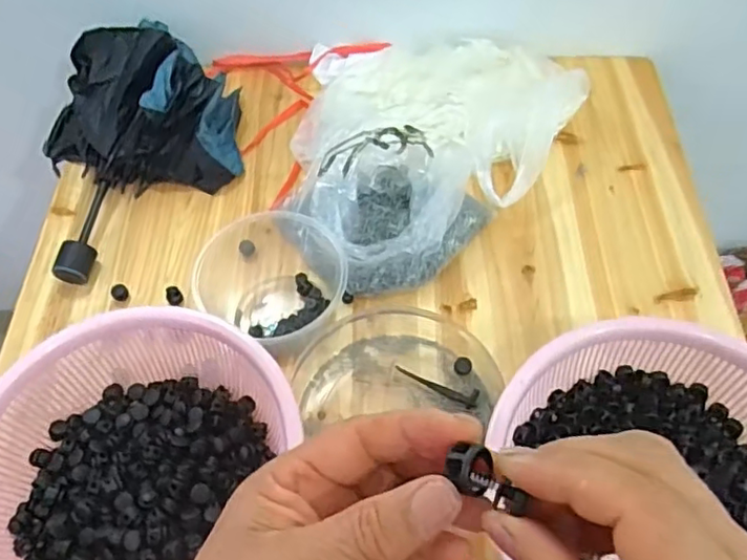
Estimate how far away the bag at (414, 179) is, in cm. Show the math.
Edge pixels: (347, 288), (587, 75)
Actual size ≈ 37.6 cm
Size in the image = √((587 − 347)² + (288 − 75)²) = 321 px
Focal length ≈ 650 px
Depth = focal length × actual size / size in the image = 650 × 37.6 / 321 = 76.1 cm
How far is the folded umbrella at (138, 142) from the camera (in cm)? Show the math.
Edge pixels: (85, 31), (83, 284)
Actual size ≈ 29.9 cm
Size in the image = √((85 − 83)² + (284 − 31)²) = 253 px
Depth = focal length × actual size / size in the image = 650 × 29.9 / 253 = 76.8 cm
